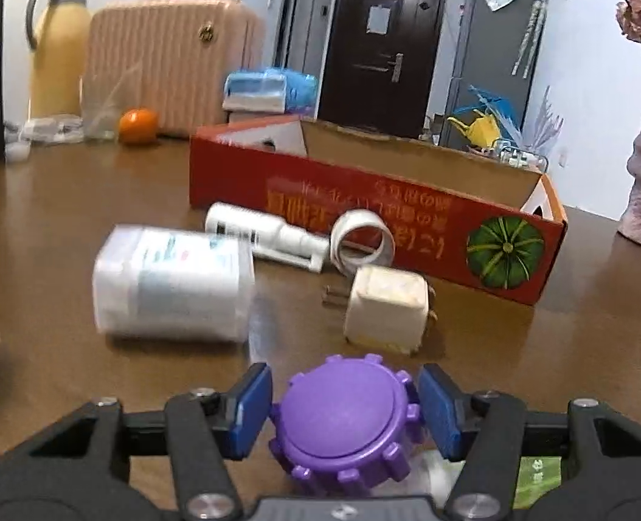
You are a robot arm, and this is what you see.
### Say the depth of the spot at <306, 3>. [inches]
149.8 inches

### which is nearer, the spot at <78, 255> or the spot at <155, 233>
the spot at <155, 233>

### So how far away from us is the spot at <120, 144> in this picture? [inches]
25.0 inches

